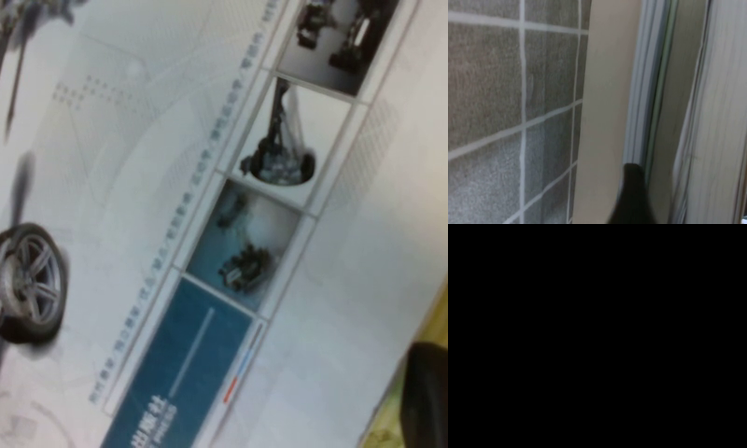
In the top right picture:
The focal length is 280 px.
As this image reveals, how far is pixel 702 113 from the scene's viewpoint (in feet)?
0.406

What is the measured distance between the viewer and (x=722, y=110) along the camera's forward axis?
4.85 inches
